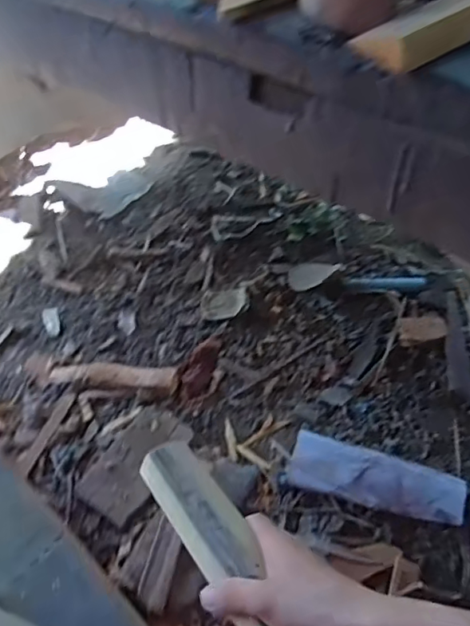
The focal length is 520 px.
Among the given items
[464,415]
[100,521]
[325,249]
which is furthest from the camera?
[325,249]

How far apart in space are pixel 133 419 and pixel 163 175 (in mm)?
697

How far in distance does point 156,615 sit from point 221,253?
2.138ft

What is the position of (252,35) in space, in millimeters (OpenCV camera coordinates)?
(15, -235, 418)

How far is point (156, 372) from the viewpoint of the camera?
0.877 m

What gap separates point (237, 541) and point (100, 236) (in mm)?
831

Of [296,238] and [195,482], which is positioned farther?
[296,238]

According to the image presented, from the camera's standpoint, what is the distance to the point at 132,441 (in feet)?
2.583

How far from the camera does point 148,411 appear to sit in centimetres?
82.9

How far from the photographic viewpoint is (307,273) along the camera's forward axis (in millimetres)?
1028

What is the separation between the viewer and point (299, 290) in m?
1.008

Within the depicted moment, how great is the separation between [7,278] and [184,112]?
679mm

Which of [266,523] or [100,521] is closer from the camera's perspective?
[266,523]

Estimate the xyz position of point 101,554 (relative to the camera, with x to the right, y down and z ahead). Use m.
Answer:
(-0.171, 0.304, 0.706)

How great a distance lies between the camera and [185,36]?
1.510 feet

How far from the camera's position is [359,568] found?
27.72 inches

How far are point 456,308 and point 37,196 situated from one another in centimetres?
92.5

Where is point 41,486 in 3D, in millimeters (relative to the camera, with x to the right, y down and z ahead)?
(-277, 245, 776)

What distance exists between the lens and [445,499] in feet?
2.400

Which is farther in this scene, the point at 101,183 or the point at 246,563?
the point at 101,183

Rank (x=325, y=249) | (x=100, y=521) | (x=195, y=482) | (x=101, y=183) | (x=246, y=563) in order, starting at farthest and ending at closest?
(x=101, y=183) > (x=325, y=249) > (x=100, y=521) > (x=195, y=482) > (x=246, y=563)

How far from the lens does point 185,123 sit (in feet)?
1.751

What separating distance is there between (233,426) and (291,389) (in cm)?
11.6
